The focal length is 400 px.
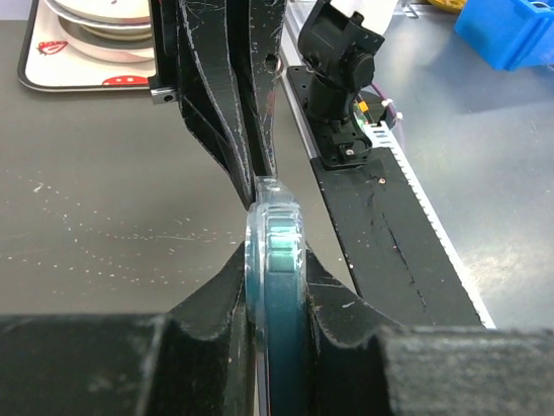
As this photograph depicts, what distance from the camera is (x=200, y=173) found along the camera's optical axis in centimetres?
46.3

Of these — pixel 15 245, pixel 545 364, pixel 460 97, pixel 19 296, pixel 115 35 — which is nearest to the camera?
pixel 545 364

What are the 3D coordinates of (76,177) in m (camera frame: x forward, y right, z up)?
(0.434, -0.223, 0.034)

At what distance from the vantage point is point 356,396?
0.149 ft

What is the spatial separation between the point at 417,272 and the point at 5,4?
712 mm

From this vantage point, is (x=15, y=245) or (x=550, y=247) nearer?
(x=15, y=245)

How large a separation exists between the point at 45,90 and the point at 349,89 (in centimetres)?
37.9

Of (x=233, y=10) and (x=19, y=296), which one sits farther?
(x=19, y=296)

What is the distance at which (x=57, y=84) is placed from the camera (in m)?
0.497

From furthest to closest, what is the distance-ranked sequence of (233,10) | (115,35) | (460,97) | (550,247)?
(460,97), (115,35), (550,247), (233,10)

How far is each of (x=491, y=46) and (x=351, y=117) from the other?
1.142ft

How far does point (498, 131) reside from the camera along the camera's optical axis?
1.920 ft

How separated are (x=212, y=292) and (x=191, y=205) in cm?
35.2

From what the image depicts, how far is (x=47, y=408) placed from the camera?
0.100ft

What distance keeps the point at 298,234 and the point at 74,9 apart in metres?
0.550

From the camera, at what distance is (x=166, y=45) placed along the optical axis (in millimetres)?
206

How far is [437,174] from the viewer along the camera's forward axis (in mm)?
515

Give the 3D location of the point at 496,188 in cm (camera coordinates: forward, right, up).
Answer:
(51.6, 28.8, 2.5)

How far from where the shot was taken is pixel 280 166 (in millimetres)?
488

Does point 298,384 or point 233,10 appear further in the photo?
point 233,10

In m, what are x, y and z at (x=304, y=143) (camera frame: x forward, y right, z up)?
(0.517, 0.036, 0.085)

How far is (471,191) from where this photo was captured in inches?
19.93

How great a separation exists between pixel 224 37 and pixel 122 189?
289mm
